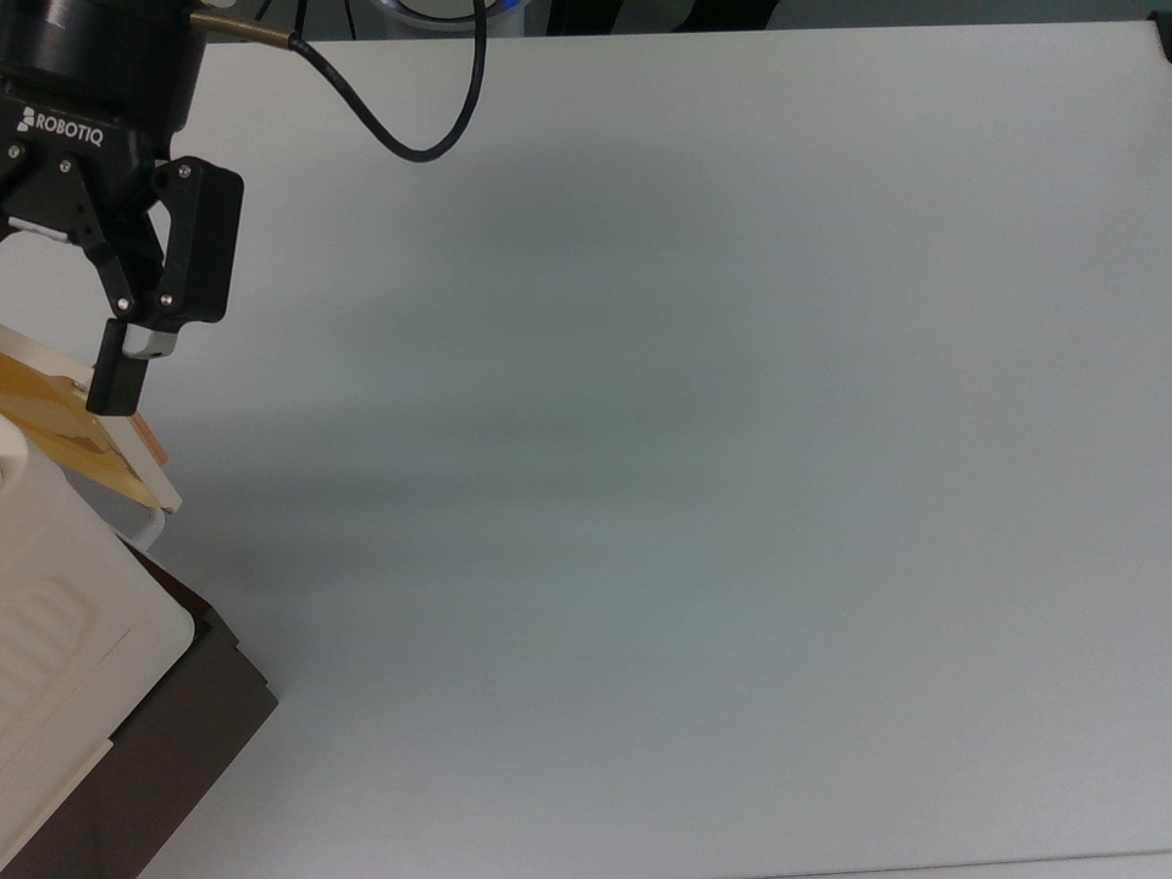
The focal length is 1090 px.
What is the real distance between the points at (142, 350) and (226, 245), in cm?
5.2
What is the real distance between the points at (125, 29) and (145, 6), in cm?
1.2
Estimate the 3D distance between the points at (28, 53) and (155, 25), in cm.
4.5
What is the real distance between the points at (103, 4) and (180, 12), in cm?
4.1
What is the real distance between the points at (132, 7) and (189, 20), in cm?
2.7
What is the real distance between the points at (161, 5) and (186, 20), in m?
0.018
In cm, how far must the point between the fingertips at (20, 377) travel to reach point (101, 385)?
5.0
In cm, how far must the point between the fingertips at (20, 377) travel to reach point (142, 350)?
6.2
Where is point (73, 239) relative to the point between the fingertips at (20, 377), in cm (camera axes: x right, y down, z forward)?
2.9, -5.2, -1.8
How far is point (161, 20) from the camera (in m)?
0.402
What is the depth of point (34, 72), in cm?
39.2
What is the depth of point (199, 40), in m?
0.424
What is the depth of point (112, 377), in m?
0.418
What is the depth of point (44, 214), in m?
0.421
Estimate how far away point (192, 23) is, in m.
0.419
